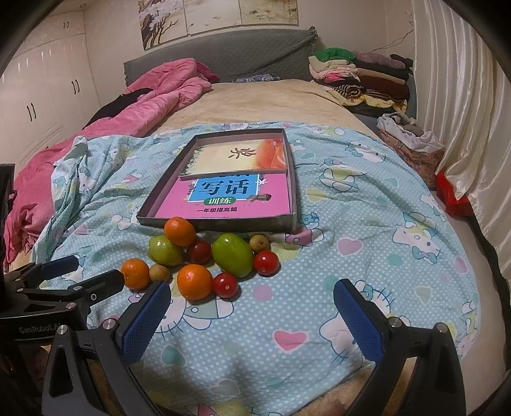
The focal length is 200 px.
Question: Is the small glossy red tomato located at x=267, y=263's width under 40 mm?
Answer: yes

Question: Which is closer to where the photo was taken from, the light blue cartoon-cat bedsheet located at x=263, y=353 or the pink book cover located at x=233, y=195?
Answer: the light blue cartoon-cat bedsheet

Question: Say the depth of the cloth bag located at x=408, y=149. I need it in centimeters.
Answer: 89.7 cm

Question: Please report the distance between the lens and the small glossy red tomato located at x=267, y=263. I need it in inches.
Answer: 8.4 in

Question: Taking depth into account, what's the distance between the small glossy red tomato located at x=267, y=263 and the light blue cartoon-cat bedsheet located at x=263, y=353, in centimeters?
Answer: 9.6 cm

